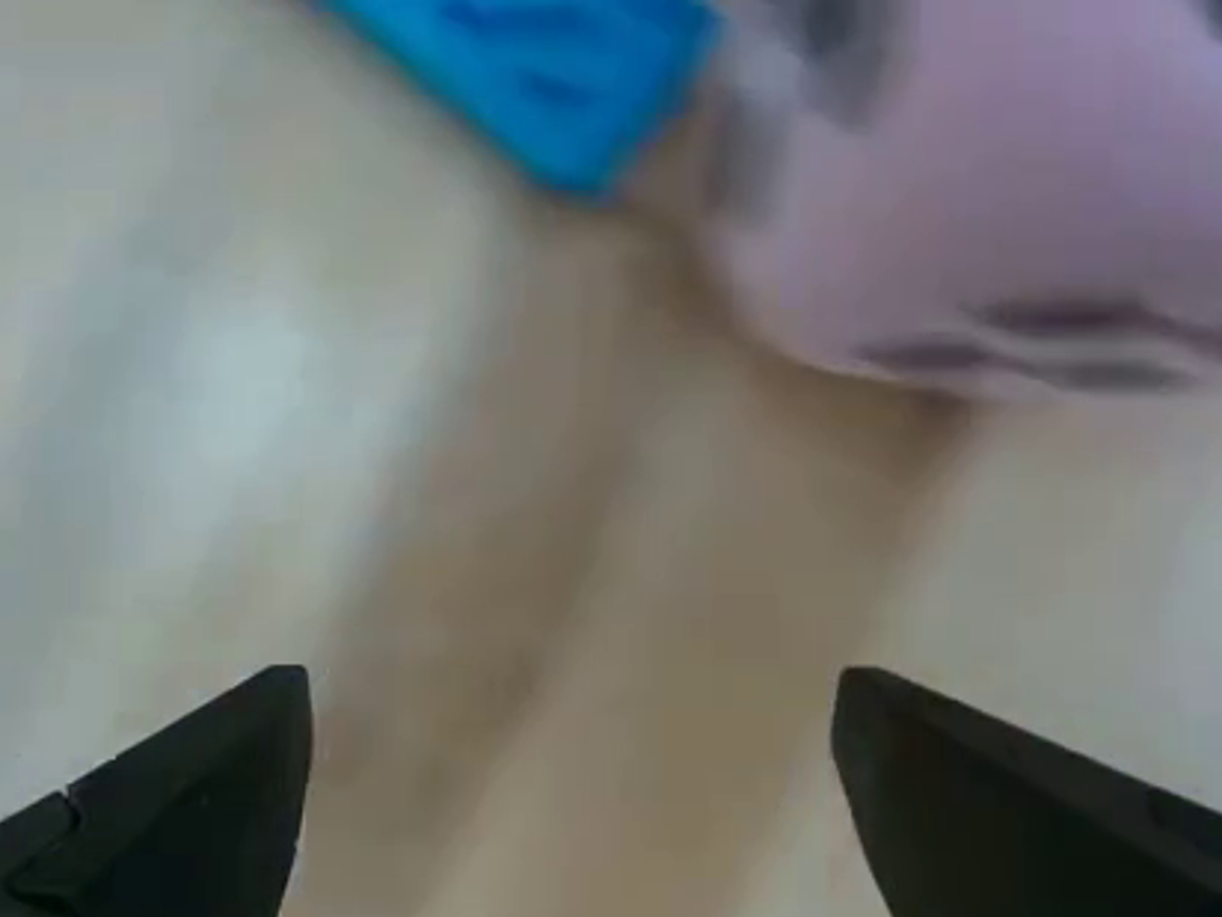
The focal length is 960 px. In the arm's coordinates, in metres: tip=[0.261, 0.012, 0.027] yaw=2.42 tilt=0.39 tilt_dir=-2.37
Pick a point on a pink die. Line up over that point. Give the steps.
Pink die: at (1164, 152)
Spot straight below the gripper: (560, 675)
Gap right in the image ≈ 0.041 m
Gap up in the image ≈ 0.048 m
Image right, in the arm's axes = (cos(yaw), sin(yaw)) = (cos(2.42), sin(2.42)) = (-0.751, 0.661)
Image up, in the arm's axes = (-sin(yaw), cos(yaw)) = (-0.661, -0.751)
Move = gap right · image right + gap up · image up = 0.041 · (-0.751, 0.661) + 0.048 · (-0.661, -0.751) = (-0.063, -0.009) m
Goal = tip + move = (0.261, 0.012) + (-0.063, -0.009) = (0.198, 0.003) m
Distance to move = √((-0.063)² + (-0.009)²) = 0.064 m
Lined up before moving (within 0.02 m)? 0.064 ≥ 0.02, so no
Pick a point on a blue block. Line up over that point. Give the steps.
Blue block: at (565, 72)
Spot straight below the gripper: (560, 675)
Gap right in the image ≈ 0.001 m
Gap up in the image ≈ 0.089 m
Image right, in the arm's axes = (cos(yaw), sin(yaw)) = (cos(2.42), sin(2.42)) = (-0.751, 0.661)
Image up, in the arm's axes = (-sin(yaw), cos(yaw)) = (-0.661, -0.751)
Move = gap right · image right + gap up · image up = 0.001 · (-0.751, 0.661) + 0.089 · (-0.661, -0.751) = (-0.060, -0.066) m
Goal = tip + move = (0.261, 0.012) + (-0.060, -0.066) = (0.201, -0.054) m
Distance to move = √((-0.060)² + (-0.066)²) = 0.089 m
Lined up before moving (within 0.02 m)? 0.089 ≥ 0.02, so no
